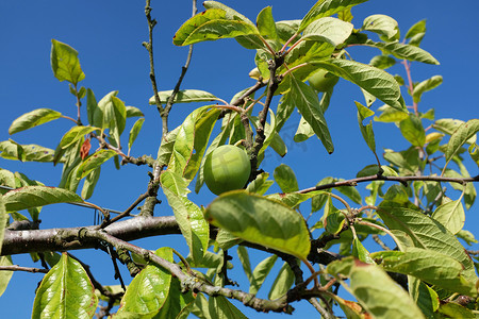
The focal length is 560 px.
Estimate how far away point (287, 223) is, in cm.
37.5
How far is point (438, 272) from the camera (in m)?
0.448
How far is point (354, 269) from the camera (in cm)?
36.1
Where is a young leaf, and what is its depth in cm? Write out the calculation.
Position in the image: (260, 221)
Edge pixels: (211, 203), (309, 240)
Size in the image = sqrt((309 - 211)**2 + (240 - 203)**2) = 105 px
Actual size ~ 6.8 cm
Distance = focal length * actual size / size in the image = 560 * 6.8 / 105 = 36.3 cm
